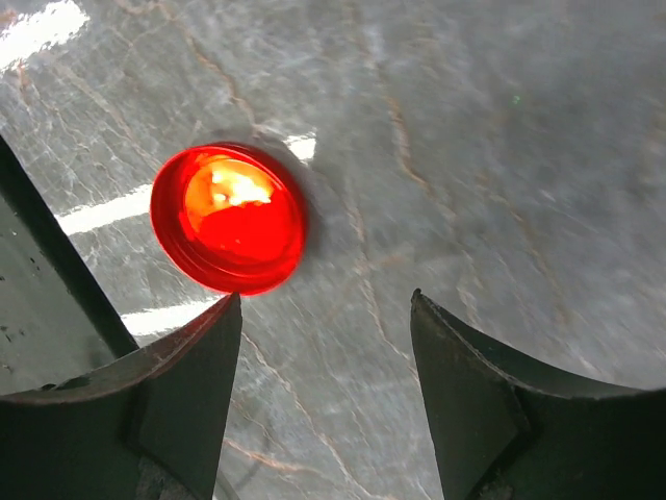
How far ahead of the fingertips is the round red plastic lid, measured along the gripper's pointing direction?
4.0 cm
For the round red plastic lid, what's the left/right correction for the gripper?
left by 4.0 cm
